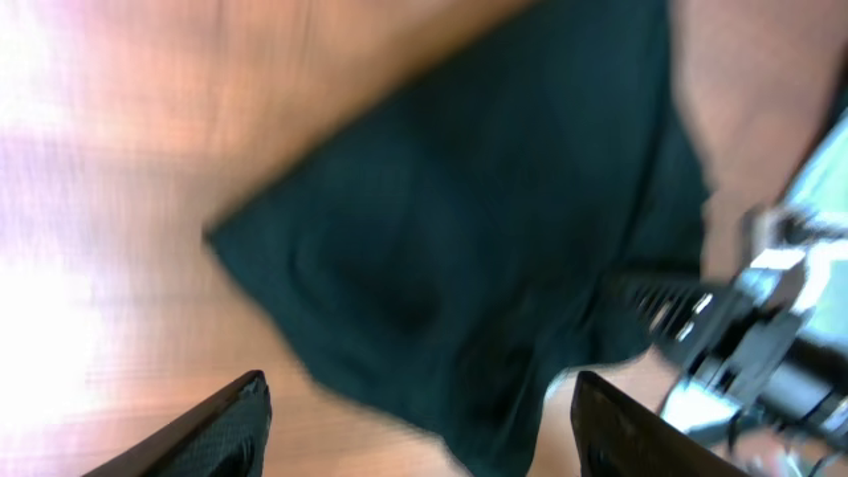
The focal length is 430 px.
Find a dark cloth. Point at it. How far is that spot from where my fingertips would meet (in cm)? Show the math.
Where the fingertips would meet: pixel (420, 392), depth: about 9.5 cm
Dark cloth: pixel (422, 253), depth: about 26.3 cm
Ahead = object depth - fingertip depth = 26.3 - 9.5 = 16.8 cm
Right of the fingertips: about -0.1 cm
Down from the fingertips: about -2.5 cm
Distance = sqrt(ahead^2 + right^2 + down^2) = sqrt(16.8^2 + (-0.1)^2 + (-2.5)^2) = 17.0 cm
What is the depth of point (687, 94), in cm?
29.6
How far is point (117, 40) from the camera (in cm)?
16.6
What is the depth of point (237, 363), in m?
0.249
